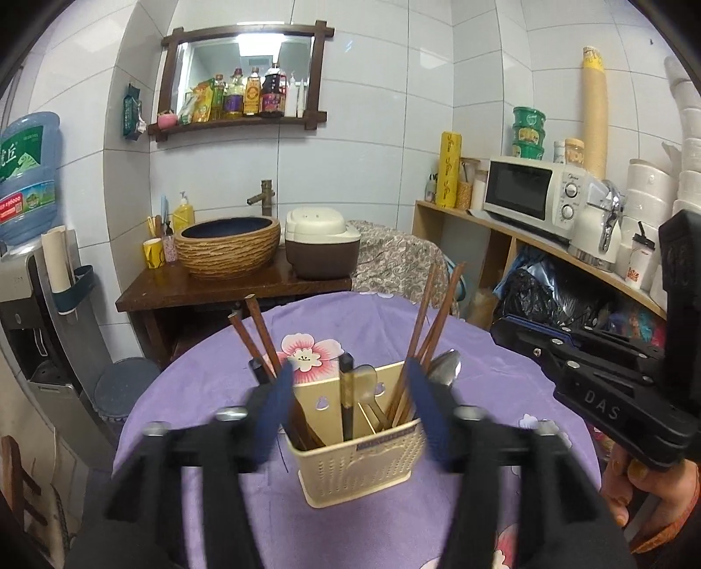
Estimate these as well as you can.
The spot at 165,164 and the metal spoon near 445,370: distance? If it isn't there, say "NOT_FOUND". roughly 1244mm
Is the distance from the camera to the cream utensil holder greater than the distance to the spot at 328,79? Return a boolean. If it isn't there, say "NOT_FOUND". false
camera distance: the spot at 386,133 less than the spot at 323,231? Return a boolean. false
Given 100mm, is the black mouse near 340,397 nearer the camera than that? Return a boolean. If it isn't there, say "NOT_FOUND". NOT_FOUND
i need the depth for the pale spoon near 364,381
If it isn't there, say "NOT_FOUND". I'd say 223mm.
Give the pixel coordinates of a purple flowered cloth. If it isn't there, say "NOT_FOUND". 377,324
Looking at this photo, is the spot at 427,244 or the spot at 514,420 farther from where the picture was taken? The spot at 427,244 is further.
